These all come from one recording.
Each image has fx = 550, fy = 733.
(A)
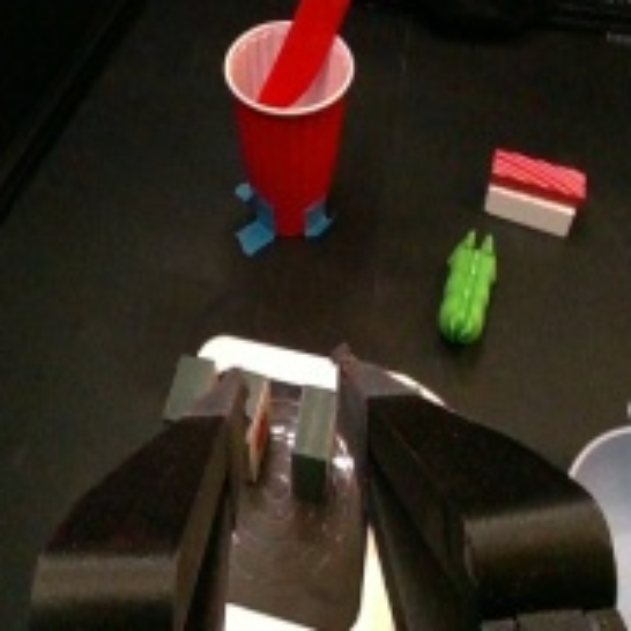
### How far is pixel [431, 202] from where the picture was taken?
19.6 inches

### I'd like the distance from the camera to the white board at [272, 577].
12.5 inches

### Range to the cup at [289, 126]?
15.8 inches

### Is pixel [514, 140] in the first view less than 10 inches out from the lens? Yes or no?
No

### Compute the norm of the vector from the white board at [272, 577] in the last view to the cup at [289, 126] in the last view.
9.2 inches

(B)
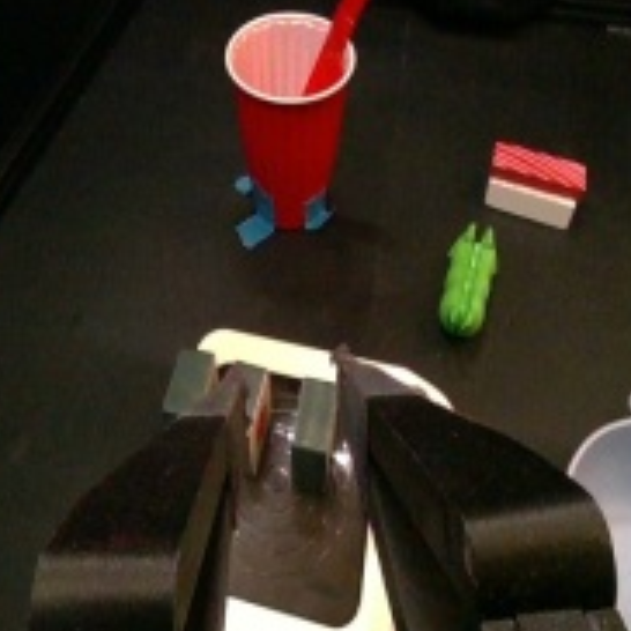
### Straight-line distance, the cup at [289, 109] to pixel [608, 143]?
13.0 inches

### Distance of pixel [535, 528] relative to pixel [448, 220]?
16.7 inches

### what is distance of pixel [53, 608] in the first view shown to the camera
2.7 inches

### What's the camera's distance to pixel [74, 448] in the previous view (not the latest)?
14.8 inches

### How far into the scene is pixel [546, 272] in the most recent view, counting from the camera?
17.9 inches

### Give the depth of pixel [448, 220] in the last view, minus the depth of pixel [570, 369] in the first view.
2.7 inches

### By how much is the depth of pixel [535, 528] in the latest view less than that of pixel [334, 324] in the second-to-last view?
14.0 inches

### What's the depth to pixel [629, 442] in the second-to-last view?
12.9 inches

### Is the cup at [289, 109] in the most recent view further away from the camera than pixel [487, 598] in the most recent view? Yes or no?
Yes

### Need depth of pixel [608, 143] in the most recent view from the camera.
21.0 inches

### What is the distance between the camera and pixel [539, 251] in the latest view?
18.3 inches

